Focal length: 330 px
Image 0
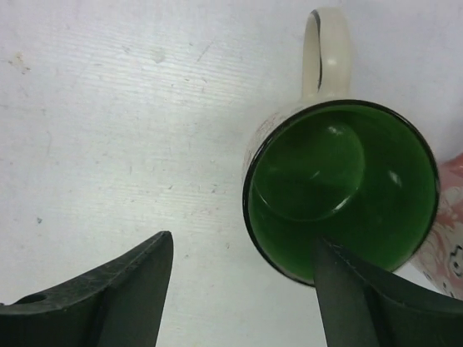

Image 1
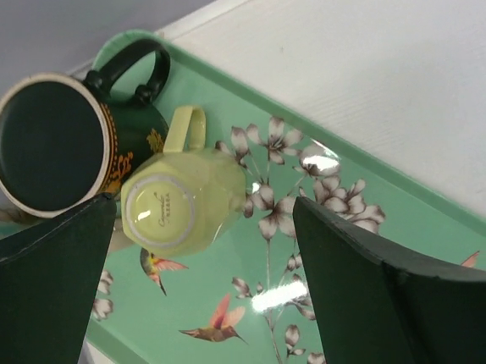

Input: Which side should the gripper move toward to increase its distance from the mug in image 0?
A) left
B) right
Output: A
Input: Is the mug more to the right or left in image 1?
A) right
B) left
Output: B
